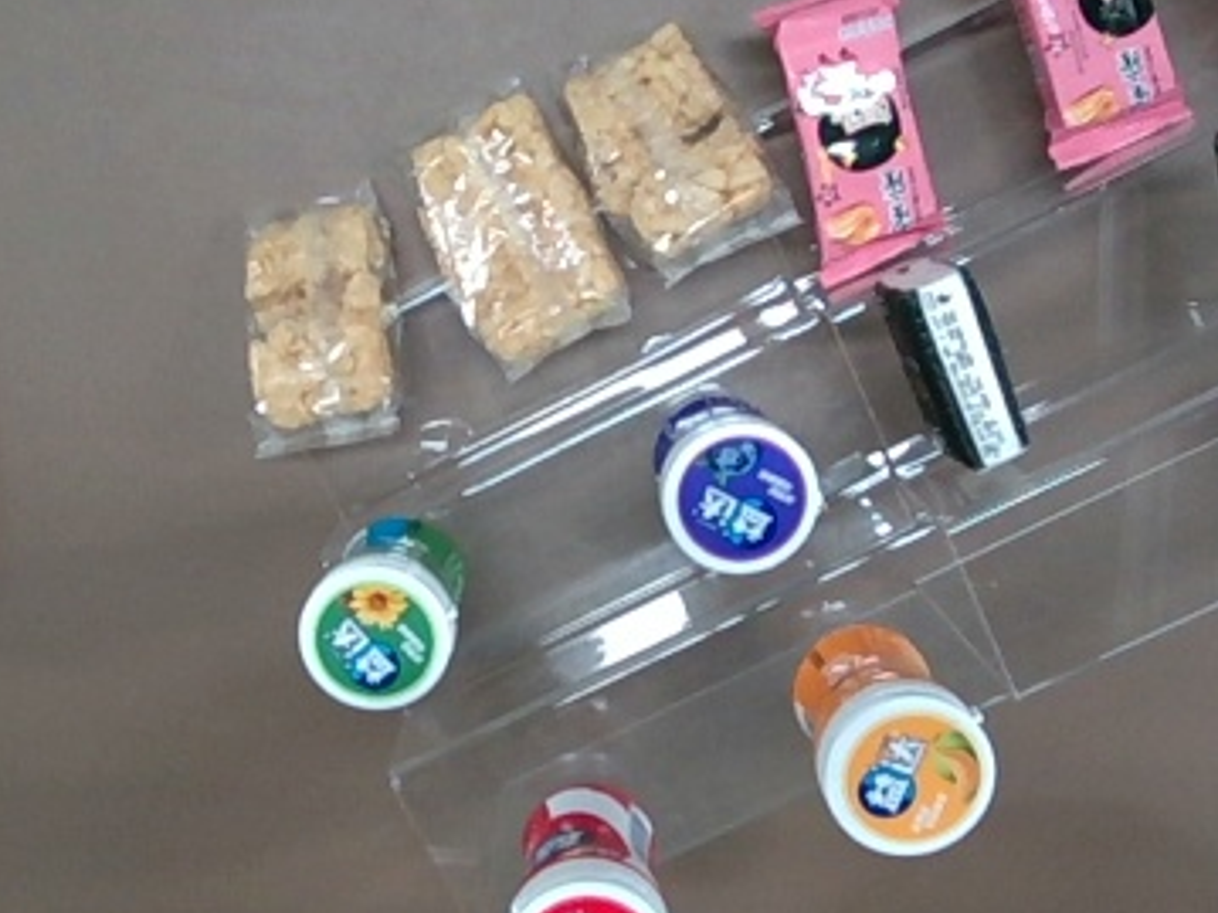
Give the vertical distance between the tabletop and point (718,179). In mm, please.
58

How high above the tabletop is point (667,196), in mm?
54

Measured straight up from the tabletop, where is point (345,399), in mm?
58

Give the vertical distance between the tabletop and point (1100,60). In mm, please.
67

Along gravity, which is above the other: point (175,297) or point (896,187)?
point (896,187)

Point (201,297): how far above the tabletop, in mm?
0

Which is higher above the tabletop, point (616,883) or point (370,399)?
point (616,883)

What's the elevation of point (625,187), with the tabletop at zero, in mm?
41

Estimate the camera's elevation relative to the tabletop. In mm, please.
620

